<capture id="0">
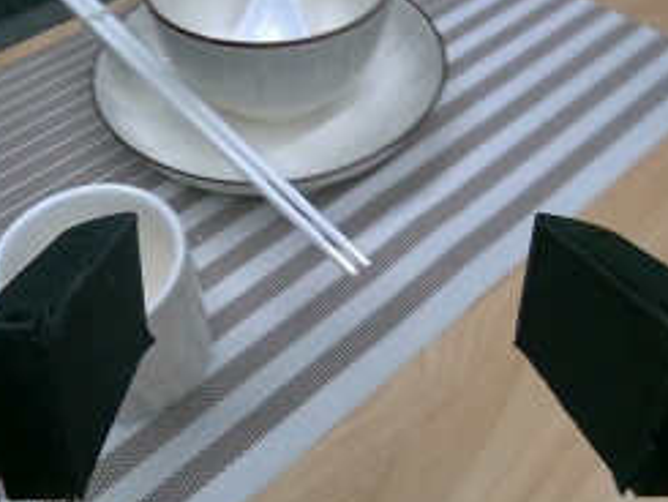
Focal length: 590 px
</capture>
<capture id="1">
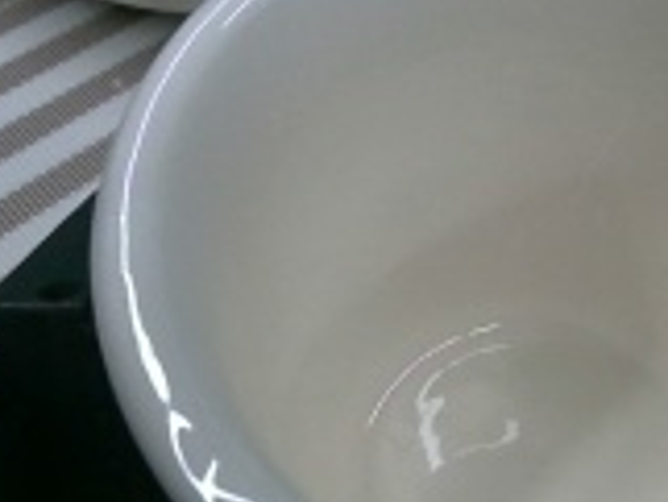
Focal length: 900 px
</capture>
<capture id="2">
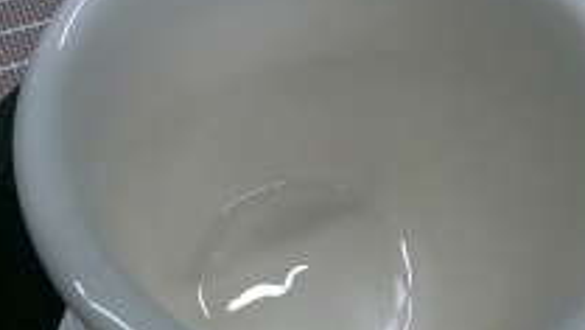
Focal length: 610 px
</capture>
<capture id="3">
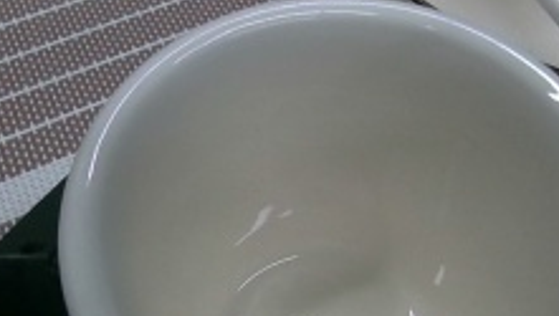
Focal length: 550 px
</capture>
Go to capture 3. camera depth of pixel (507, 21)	5.9 inches.
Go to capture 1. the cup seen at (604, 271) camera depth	4.8 inches.
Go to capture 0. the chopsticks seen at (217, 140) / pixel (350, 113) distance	3.4 inches.
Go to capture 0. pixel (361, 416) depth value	9.0 inches.
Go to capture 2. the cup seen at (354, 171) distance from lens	5.2 inches.
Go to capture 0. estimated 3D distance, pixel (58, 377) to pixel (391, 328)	7.4 inches.
